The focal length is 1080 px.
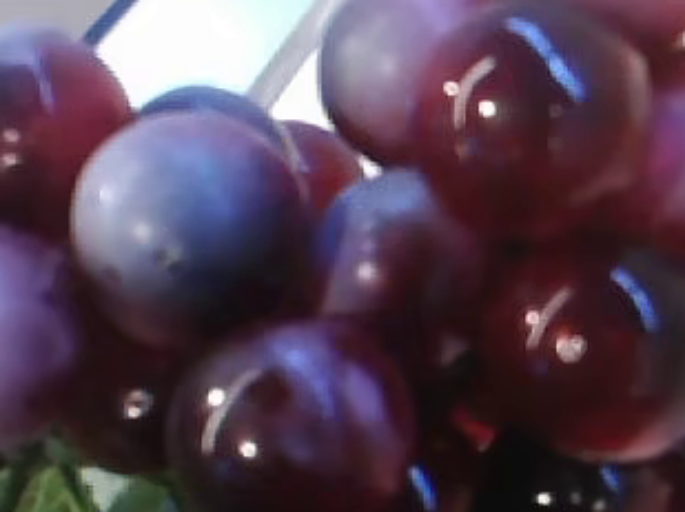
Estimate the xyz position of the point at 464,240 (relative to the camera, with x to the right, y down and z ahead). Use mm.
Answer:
(11, -1, 95)

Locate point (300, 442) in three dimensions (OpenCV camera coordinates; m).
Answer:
(-0.003, 0.015, 0.085)

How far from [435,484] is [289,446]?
0.018 meters

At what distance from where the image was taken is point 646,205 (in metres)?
0.095

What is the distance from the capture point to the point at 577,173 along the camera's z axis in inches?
3.54

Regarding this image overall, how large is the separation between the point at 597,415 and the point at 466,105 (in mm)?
28

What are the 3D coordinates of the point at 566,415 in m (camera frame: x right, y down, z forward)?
(0.019, 0.014, 0.092)

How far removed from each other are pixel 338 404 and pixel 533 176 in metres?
0.025

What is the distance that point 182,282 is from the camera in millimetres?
93

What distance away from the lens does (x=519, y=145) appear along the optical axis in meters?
0.088

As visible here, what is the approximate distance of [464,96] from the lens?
0.295ft

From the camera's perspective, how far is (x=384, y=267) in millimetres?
94

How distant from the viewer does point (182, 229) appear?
0.301 ft

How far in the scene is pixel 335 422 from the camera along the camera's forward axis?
0.282 ft

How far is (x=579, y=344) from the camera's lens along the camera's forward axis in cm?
9.0
